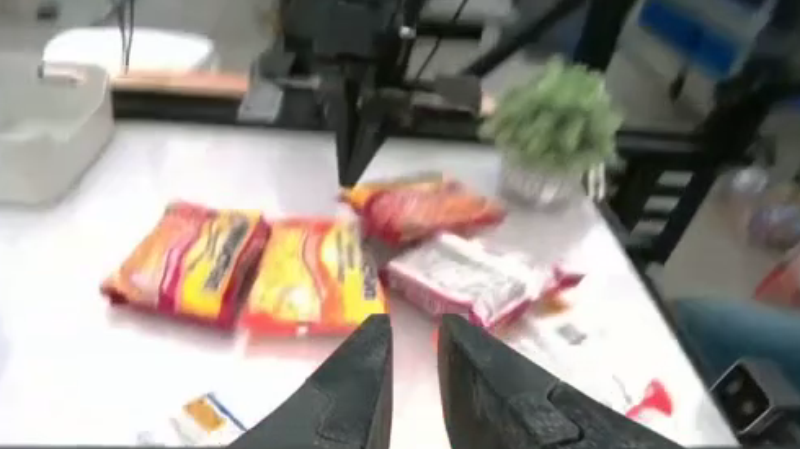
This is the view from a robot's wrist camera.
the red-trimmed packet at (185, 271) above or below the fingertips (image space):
above
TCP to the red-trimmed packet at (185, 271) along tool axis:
294 millimeters
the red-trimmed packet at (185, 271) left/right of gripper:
left
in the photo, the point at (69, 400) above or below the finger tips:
below
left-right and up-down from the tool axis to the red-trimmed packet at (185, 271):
158 millimeters to the left, then 108 millimeters down
